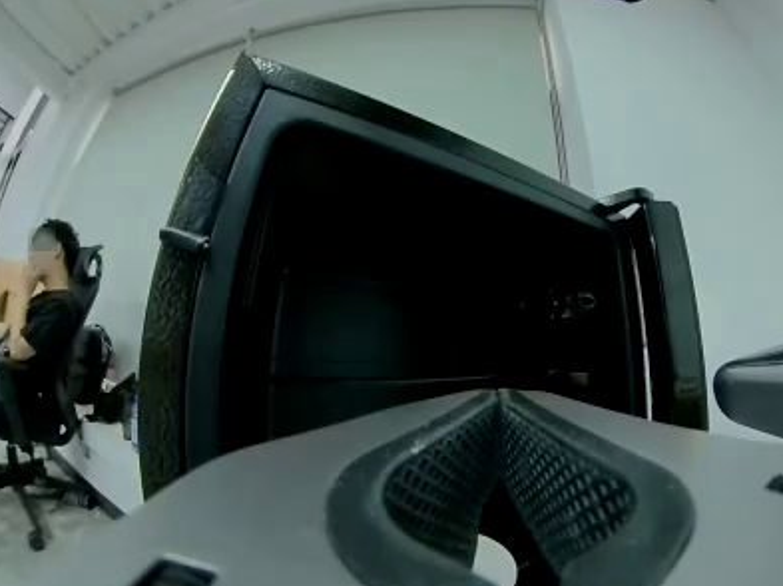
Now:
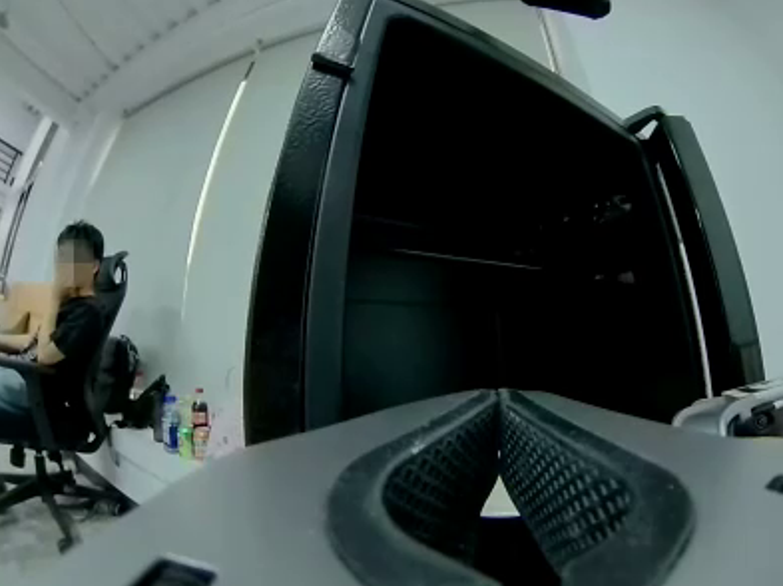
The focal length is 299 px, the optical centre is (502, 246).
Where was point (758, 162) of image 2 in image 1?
[750, 203]
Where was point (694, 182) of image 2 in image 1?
[669, 286]
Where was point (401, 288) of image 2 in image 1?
[350, 352]
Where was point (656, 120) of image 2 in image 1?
[638, 203]
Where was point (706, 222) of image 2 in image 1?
[674, 337]
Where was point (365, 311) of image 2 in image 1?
[312, 377]
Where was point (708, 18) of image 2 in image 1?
[713, 44]
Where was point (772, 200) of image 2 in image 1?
[760, 244]
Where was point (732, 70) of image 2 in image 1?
[733, 102]
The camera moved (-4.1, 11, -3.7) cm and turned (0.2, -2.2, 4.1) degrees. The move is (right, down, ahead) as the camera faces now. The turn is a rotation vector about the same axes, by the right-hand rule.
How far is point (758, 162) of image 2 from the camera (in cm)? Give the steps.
Match in image 1: (750, 203)
Lens distortion: too large to triangulate
Depth ≈ 102.3 cm
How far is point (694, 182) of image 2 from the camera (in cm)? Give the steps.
Match in image 1: (669, 286)
Lens distortion: too large to triangulate
Depth ≈ 32.8 cm
